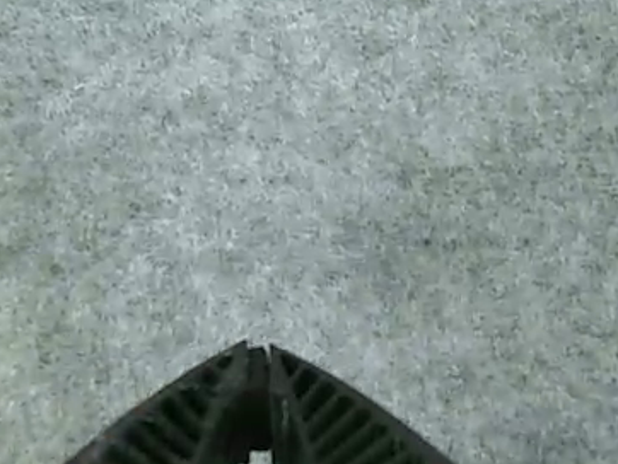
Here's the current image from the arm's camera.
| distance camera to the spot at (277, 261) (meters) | 0.195 |
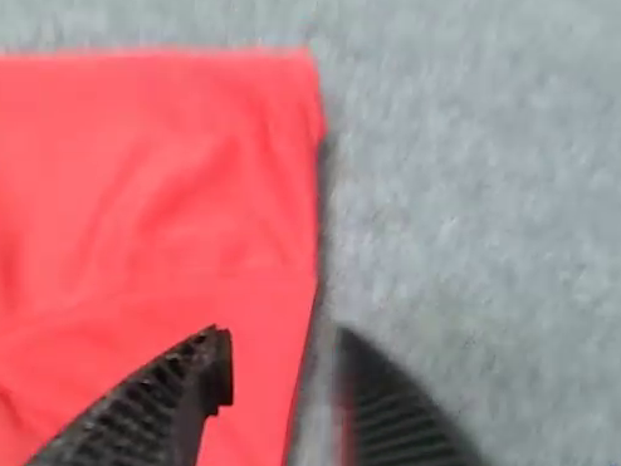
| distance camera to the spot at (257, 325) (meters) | 0.239 |
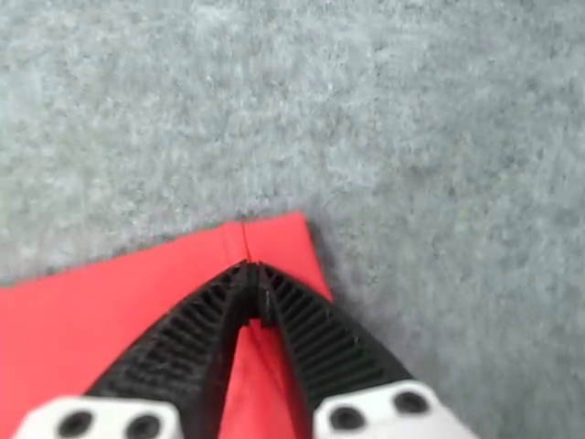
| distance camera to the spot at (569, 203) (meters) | 0.141 |
